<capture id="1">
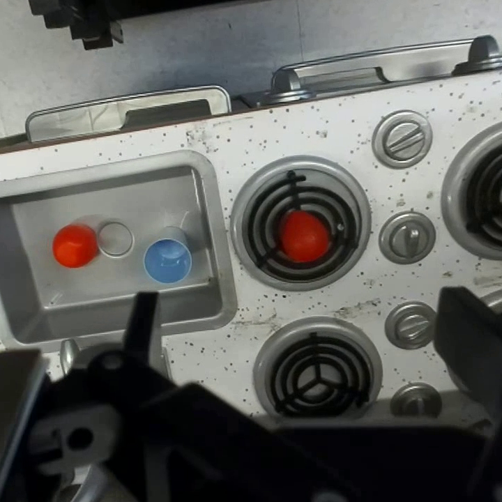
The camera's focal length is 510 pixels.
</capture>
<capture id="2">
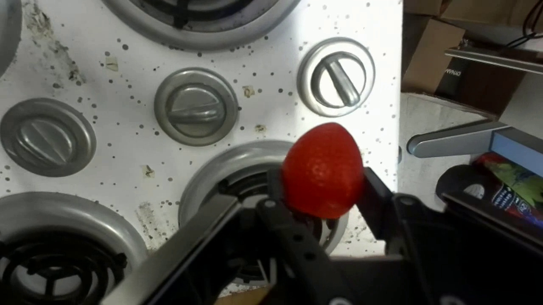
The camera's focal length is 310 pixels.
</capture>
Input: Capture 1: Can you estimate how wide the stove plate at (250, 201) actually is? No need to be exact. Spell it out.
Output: Thirteen centimetres.
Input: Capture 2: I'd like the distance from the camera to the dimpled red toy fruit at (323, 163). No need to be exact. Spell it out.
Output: Fifteen centimetres.
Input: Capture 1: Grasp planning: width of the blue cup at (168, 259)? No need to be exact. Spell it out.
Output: Five centimetres.
